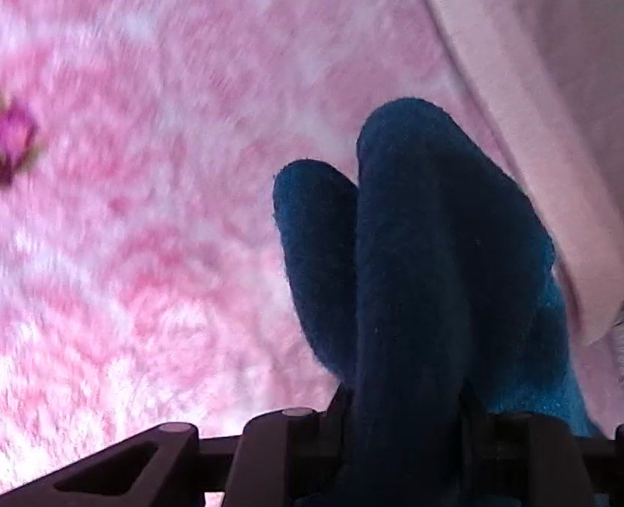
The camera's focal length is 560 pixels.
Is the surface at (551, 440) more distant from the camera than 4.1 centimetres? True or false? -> True
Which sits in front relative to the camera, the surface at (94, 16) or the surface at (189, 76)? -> The surface at (94, 16)
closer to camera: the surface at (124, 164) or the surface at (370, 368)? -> The surface at (370, 368)
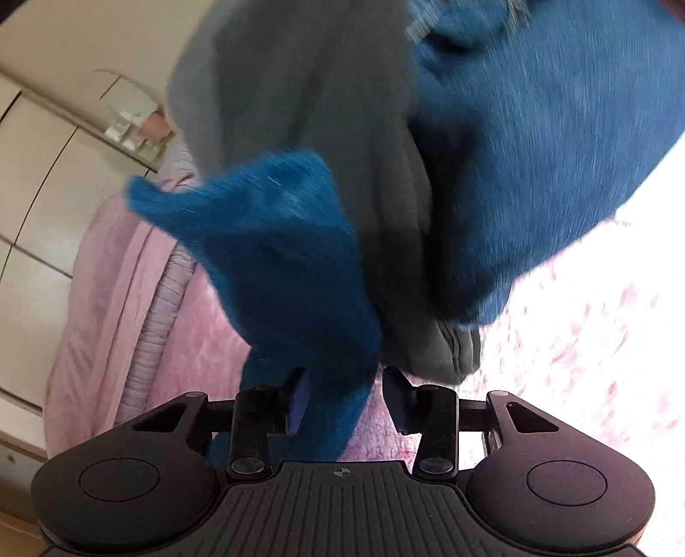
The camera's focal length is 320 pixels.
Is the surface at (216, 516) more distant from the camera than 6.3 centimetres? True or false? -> False
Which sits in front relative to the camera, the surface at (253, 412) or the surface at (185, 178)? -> The surface at (253, 412)
